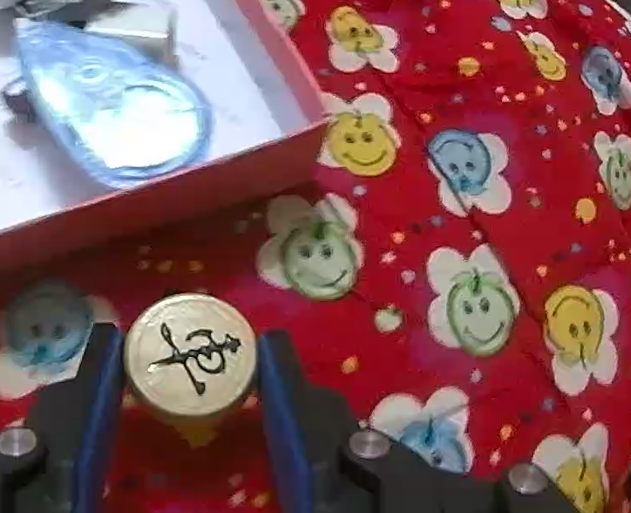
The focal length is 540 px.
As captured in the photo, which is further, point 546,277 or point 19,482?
point 546,277

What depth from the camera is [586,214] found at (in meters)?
0.18

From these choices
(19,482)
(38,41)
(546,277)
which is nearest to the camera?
(19,482)

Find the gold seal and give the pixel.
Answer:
[192, 359]

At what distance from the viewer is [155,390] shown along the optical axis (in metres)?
0.11

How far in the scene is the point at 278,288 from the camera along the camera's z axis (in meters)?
0.16

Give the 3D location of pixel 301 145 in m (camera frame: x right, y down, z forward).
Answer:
(-0.004, -0.032, 0.153)

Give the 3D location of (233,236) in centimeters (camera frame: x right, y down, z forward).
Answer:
(-2.6, -0.6, 16.6)

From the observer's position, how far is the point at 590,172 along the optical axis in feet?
0.62

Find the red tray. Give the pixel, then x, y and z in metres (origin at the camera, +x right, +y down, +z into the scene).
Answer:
(301, 83), at (-0.003, -0.054, 0.161)

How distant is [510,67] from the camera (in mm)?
201

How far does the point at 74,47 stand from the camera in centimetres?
14.5

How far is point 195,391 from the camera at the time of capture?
110 millimetres

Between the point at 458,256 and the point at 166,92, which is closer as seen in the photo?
the point at 166,92

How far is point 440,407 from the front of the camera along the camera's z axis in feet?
0.51

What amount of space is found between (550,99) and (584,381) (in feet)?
0.35

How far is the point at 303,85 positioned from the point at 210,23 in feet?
0.24

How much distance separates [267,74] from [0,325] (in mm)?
123

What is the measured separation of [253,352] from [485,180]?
118 mm
